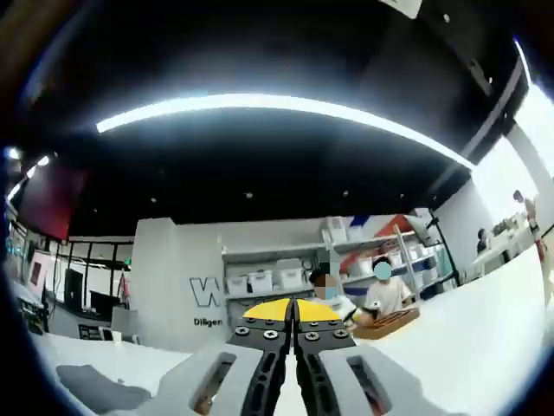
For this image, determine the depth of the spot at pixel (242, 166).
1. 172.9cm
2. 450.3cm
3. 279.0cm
3. 279.0cm
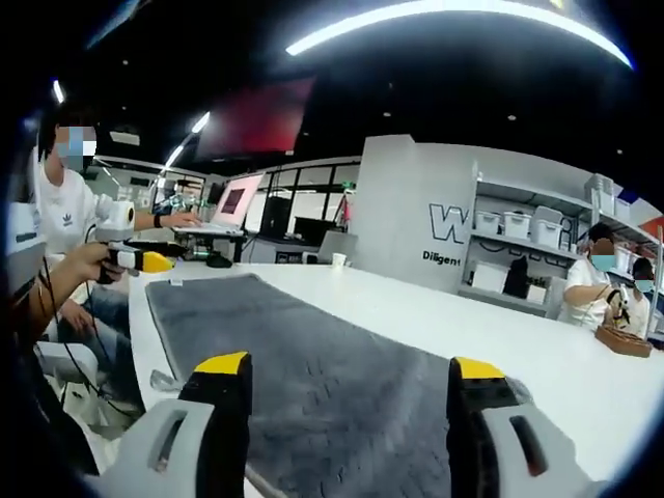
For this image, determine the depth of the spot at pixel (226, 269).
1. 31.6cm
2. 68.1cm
2. 68.1cm
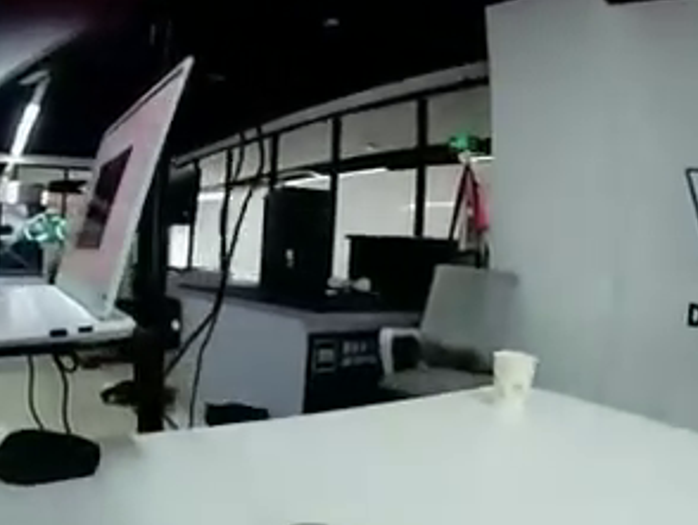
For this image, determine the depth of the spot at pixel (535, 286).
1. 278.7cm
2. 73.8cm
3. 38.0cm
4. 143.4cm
1. 278.7cm
